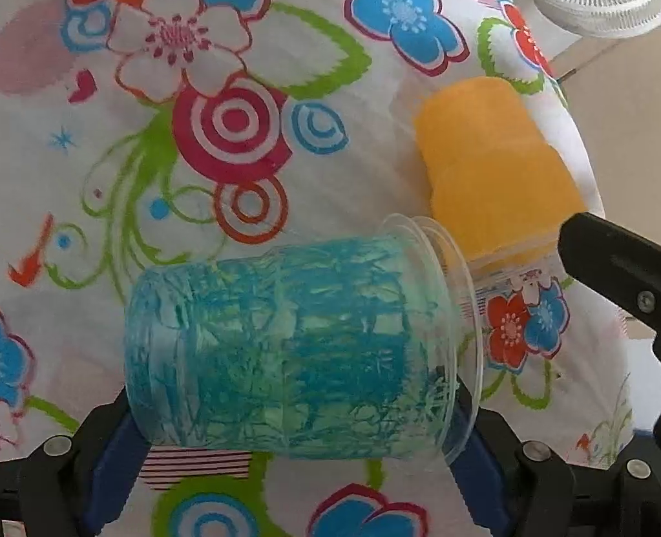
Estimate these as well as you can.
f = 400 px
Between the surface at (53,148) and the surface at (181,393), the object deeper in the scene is the surface at (53,148).
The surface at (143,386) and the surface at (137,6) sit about 17.8 centimetres from each other.
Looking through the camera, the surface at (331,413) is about 8.2 centimetres away.
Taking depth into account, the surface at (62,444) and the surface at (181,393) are 3.1 centimetres apart.
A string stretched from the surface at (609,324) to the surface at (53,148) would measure 33.1 centimetres.
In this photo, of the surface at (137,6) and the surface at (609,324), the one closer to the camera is the surface at (137,6).
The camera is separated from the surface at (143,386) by 8.1 centimetres.
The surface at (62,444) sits 6.6 centimetres from the camera.
